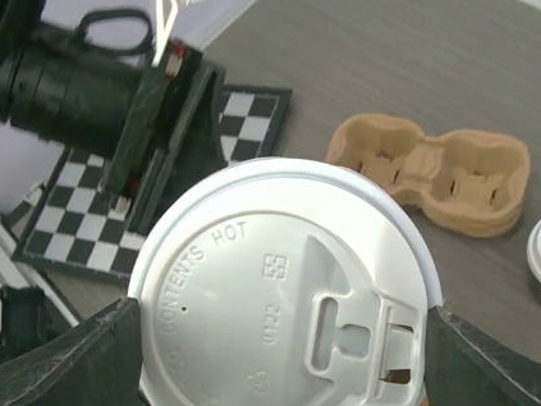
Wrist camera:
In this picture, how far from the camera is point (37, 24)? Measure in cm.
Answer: About 29.0 centimeters
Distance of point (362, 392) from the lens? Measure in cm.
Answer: About 13.7 centimeters
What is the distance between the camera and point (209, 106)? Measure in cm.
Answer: About 29.6 centimeters
